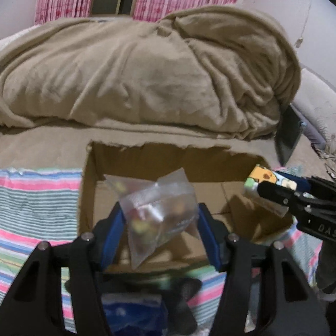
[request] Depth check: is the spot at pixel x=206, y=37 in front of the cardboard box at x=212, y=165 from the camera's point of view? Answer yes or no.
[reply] no
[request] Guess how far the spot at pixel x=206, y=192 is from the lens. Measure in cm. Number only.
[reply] 23.3
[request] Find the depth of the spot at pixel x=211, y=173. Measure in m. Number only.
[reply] 0.227
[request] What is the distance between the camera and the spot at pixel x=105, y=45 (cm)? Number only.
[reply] 25.4
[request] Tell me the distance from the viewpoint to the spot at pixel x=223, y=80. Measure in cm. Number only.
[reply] 31.5
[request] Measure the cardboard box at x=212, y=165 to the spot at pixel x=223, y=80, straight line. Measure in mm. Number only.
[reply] 235
